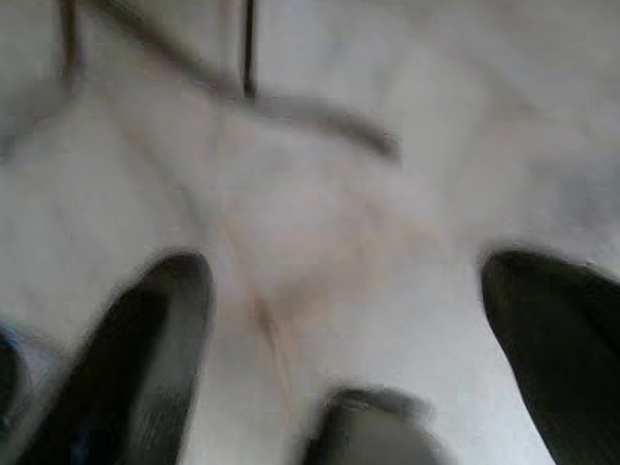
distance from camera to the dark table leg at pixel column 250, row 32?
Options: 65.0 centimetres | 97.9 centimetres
65.0 centimetres
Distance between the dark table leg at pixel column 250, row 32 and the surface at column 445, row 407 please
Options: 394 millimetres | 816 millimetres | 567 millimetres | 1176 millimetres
567 millimetres
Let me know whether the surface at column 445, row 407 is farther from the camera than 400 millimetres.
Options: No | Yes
Yes
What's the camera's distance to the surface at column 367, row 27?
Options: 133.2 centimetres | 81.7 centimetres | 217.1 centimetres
81.7 centimetres
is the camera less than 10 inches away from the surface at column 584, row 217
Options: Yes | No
No
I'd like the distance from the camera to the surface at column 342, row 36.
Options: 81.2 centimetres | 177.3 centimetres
81.2 centimetres
